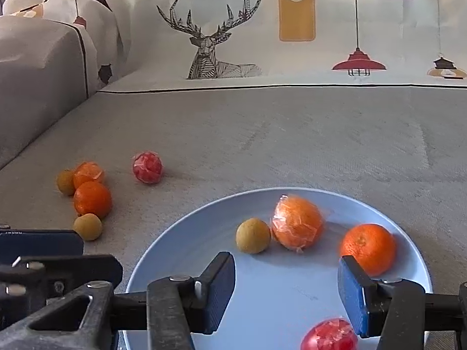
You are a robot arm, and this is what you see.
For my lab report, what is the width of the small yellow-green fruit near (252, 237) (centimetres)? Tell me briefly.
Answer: For the small yellow-green fruit near (252, 237), the width is 2.6 cm.
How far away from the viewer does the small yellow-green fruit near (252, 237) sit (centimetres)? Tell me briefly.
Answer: The distance between the lens and the small yellow-green fruit near (252, 237) is 27.0 cm.
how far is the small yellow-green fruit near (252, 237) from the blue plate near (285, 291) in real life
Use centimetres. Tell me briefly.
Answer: The blue plate near (285, 291) and the small yellow-green fruit near (252, 237) are 4.7 cm apart.
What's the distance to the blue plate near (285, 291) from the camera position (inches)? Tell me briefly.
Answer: In camera coordinates, the blue plate near (285, 291) has a depth of 9.8 in.
